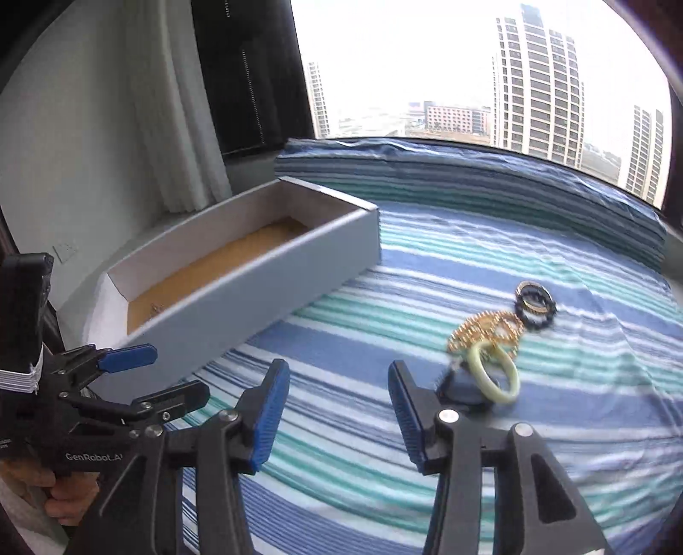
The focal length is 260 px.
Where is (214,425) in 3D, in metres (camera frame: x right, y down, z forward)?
(-0.039, 0.042, 0.070)

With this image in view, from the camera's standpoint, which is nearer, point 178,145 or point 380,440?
point 380,440

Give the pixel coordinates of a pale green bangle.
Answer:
(493,376)

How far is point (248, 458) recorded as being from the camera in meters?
0.064

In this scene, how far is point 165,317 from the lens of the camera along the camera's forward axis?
0.824ft

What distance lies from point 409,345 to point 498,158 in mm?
513

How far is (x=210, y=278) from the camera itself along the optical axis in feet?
1.533

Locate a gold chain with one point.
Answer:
(485, 331)

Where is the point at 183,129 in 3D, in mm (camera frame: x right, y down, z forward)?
(-510, -544, 625)

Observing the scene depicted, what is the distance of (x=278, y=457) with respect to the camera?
0.728 ft

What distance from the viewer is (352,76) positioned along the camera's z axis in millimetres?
594

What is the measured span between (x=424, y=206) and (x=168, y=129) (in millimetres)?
848

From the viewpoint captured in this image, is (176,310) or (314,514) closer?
(314,514)

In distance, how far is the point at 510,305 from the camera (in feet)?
1.055

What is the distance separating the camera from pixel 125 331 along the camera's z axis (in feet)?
1.256

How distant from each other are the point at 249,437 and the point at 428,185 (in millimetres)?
627

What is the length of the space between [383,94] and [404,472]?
2.836 ft

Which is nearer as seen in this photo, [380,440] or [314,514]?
[314,514]

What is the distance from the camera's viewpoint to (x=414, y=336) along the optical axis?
0.313 m
